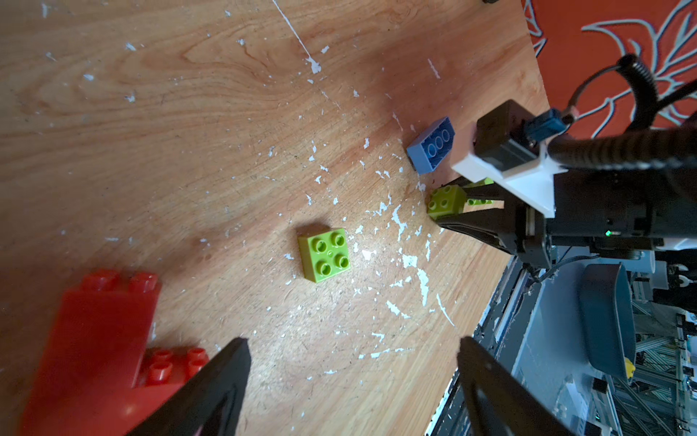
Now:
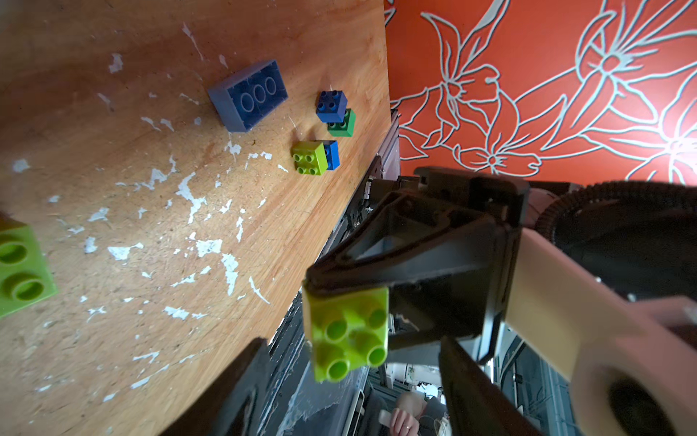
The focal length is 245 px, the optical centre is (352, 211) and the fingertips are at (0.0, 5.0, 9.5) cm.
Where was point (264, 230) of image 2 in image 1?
[445, 254]
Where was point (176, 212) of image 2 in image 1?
[391, 232]
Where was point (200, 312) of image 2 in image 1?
[406, 313]
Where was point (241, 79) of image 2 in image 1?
[426, 136]
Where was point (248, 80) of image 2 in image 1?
[431, 136]
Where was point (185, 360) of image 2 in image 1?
[398, 351]
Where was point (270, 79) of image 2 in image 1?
[445, 130]
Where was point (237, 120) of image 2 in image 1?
[426, 163]
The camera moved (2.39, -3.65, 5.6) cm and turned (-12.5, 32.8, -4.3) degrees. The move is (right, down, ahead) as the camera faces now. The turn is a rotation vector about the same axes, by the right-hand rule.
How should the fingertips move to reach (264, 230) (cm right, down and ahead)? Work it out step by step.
Match in image 1: (445, 254)
Lens distortion: small
Without the rotation = (445, 254) rotated by (12.5, -32.8, 4.3) degrees = (298, 199)
Parallax in x = 298 - 264 = 34 px
Pixels from centre = 298 - 352 = -54 px
Depth = (focal length * move right - pixels from centre * move ahead) / parallax = (245 * 2.39 - (-54) * 5.6) / 34 = (585.55 - (-302.4)) / 34 = 887.95 / 34 = 26.1 cm
Right of the camera = (x - centre x) * depth / focal length = (264 - 352) * 26.1 / 245 = -9.4 cm
Down from the camera = (y - centre y) * depth / focal length = (230 - 211) * 26.1 / 245 = 2.0 cm
From the fingertips = (right, down, depth) - fingertips = (-9.4, 2.0, 26.1) - (0.0, 5.0, 9.5) = (-9.4, -3.0, 16.6) cm
Is that point where the fingertips would close? no
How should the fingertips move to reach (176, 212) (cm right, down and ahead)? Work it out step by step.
Match in image 1: (391, 232)
Lens distortion: small
Without the rotation = (391, 232) rotated by (12.5, -32.8, 4.3) degrees = (244, 174)
Parallax in x = 244 - 176 = 68 px
Pixels from centre = 244 - 352 = -108 px
Depth = (focal length * move right - pixels from centre * move ahead) / parallax = (245 * 2.39 - (-108) * 5.6) / 68 = (585.55 - (-604.8)) / 68 = 1190.35 / 68 = 17.5 cm
Right of the camera = (x - centre x) * depth / focal length = (176 - 352) * 17.5 / 245 = -12.6 cm
Down from the camera = (y - centre y) * depth / focal length = (212 - 211) * 17.5 / 245 = 0.1 cm
From the fingertips = (right, down, depth) - fingertips = (-12.6, 0.1, 17.5) - (0.0, 5.0, 9.5) = (-12.6, -4.9, 8.0) cm
Is that point where the fingertips would close? no
